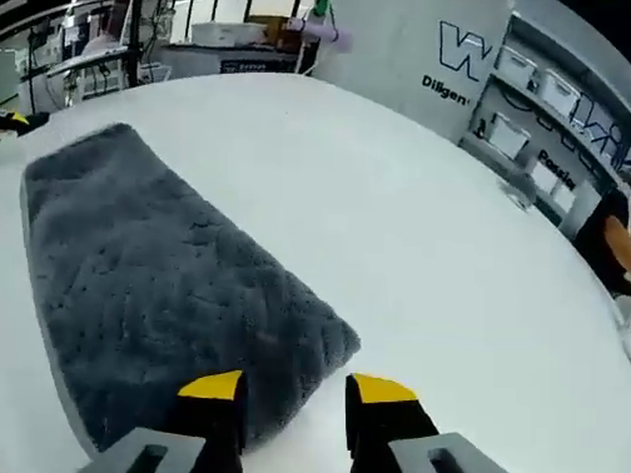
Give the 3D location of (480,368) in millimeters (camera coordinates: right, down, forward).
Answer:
(159, 122, 192)

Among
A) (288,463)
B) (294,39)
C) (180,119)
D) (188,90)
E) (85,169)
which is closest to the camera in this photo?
(288,463)

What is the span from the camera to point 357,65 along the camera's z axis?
87.43 inches

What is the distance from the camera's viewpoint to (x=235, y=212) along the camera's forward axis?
0.848 ft

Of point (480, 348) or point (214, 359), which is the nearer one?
point (214, 359)

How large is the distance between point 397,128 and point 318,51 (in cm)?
227.4

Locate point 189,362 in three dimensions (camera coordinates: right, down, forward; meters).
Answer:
(-0.068, 0.069, 0.120)

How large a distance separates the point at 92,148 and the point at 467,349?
1.507 ft

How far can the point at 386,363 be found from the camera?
18.0 centimetres

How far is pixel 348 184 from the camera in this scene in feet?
1.176

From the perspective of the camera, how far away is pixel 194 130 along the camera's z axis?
381 mm

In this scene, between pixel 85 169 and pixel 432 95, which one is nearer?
pixel 85 169

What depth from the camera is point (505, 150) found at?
1607 mm

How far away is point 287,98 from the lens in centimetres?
64.6

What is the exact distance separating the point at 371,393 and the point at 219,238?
0.150 metres

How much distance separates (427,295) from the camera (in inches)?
9.56

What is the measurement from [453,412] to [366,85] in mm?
2737

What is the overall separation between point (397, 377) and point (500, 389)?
12.5 centimetres

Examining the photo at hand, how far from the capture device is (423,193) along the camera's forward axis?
1.359 ft

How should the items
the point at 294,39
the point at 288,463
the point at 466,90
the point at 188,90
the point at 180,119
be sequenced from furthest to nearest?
1. the point at 294,39
2. the point at 466,90
3. the point at 188,90
4. the point at 180,119
5. the point at 288,463

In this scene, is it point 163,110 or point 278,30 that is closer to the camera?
point 163,110

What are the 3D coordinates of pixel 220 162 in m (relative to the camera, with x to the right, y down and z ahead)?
(-0.123, -0.100, 0.324)

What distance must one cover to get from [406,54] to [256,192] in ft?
8.473
